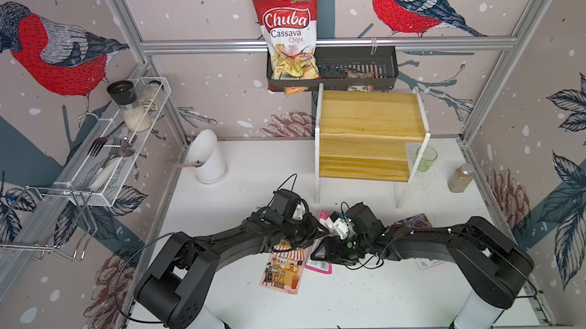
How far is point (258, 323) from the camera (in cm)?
80.2
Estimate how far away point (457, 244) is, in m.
0.50
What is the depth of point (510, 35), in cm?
94.8
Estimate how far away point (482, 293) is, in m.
0.49
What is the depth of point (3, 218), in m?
0.56
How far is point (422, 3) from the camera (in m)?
0.89
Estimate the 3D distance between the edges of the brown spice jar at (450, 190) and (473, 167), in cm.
11.8
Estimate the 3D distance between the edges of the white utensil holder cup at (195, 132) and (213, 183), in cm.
19.1
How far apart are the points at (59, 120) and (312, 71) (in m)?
0.66
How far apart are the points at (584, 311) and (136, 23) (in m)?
1.47
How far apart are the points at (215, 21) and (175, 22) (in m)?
0.12
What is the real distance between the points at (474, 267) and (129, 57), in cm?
107.3
